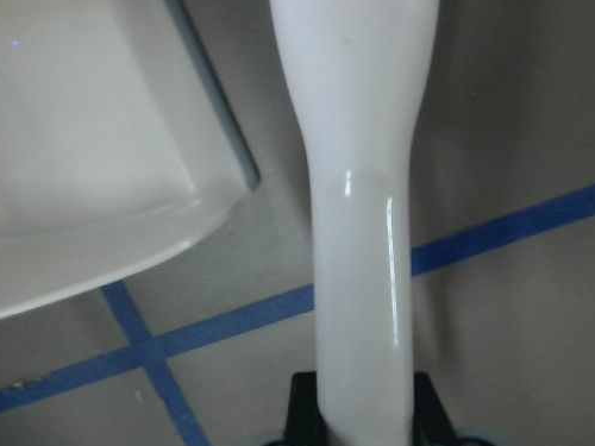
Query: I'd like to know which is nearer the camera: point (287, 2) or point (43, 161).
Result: Point (287, 2)
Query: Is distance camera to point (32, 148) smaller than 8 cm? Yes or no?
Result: No
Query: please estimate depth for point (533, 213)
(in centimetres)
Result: ~17.7 cm
